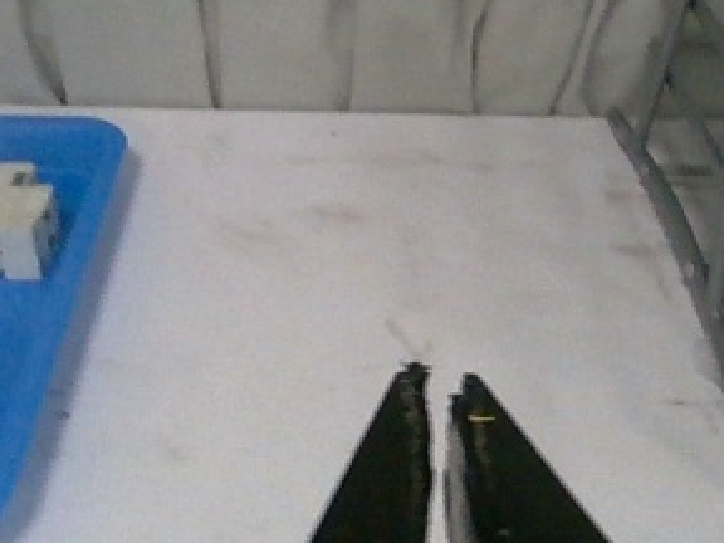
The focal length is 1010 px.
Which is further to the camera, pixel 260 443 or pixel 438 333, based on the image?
pixel 438 333

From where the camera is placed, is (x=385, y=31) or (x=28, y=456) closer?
(x=28, y=456)

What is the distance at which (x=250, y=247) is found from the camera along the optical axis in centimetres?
58.8

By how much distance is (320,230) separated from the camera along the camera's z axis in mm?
604

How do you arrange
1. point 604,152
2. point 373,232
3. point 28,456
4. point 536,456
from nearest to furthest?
1. point 536,456
2. point 28,456
3. point 373,232
4. point 604,152

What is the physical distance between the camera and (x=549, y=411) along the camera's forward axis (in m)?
0.50

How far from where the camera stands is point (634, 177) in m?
0.66

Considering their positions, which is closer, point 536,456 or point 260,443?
point 536,456

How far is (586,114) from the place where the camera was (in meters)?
0.71

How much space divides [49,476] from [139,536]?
5.5cm

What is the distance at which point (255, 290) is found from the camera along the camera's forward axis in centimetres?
55.9

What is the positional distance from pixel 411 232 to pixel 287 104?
0.16 metres

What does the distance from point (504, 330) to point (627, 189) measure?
16.2 centimetres

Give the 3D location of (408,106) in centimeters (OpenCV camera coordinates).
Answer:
(3.2, -11.6, 69.8)

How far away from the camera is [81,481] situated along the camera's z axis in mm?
457

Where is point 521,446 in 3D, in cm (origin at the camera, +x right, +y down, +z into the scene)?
(1.4, 1.5, 9.0)

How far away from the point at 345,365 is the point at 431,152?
0.21 m

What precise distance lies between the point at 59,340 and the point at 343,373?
140mm

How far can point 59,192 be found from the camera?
60.8 cm

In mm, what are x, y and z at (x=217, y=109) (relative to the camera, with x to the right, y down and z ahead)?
(-103, -116, 707)

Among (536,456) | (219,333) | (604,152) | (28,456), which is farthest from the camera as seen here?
(604,152)

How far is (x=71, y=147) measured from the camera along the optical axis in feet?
2.04
